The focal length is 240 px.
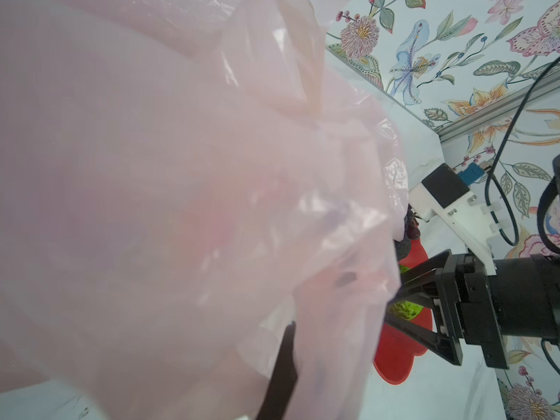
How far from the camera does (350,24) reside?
0.482 metres

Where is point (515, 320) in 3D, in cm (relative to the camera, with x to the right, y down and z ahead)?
(17.2, 7.5, 16.3)

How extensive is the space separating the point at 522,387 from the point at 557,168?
714 millimetres

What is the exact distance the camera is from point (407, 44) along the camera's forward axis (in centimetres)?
51.9

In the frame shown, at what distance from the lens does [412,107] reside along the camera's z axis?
0.688 metres

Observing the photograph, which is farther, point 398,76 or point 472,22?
point 398,76

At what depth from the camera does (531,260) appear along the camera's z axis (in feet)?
0.560

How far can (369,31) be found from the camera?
0.496m

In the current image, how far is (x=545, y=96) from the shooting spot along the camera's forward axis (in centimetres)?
57.3

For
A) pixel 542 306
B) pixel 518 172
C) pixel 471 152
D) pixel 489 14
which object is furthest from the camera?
pixel 471 152

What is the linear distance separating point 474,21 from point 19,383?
2.638 ft

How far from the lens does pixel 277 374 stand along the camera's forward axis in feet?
0.228

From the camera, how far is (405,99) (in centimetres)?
65.9

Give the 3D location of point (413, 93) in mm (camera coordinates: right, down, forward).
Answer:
(377, -308, 642)

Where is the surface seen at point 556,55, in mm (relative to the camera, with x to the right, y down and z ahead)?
(659, -344, 509)

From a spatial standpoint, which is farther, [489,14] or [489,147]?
[489,147]

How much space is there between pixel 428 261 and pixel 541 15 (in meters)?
0.616

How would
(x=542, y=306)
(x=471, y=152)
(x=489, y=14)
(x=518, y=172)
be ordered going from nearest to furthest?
(x=542, y=306)
(x=489, y=14)
(x=518, y=172)
(x=471, y=152)

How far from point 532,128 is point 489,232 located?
66.6cm

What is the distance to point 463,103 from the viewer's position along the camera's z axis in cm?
66.1

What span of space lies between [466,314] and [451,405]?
1.285ft

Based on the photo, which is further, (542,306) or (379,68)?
(379,68)

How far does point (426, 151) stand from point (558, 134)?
12.22 inches
